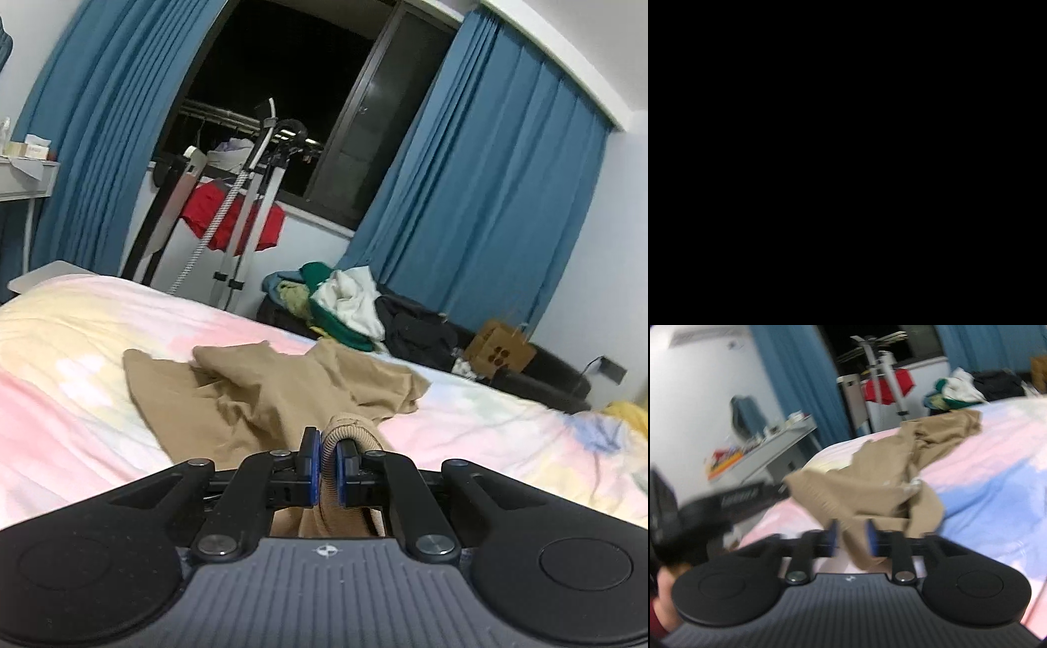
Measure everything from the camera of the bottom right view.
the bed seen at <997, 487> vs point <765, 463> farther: point <765, 463>
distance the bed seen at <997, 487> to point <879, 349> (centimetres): 108.0
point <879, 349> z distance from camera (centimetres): 92.8
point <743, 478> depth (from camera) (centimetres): 109.1
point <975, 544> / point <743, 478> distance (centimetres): 127.1
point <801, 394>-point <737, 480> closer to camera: point <737, 480>
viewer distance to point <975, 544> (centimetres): 18.4
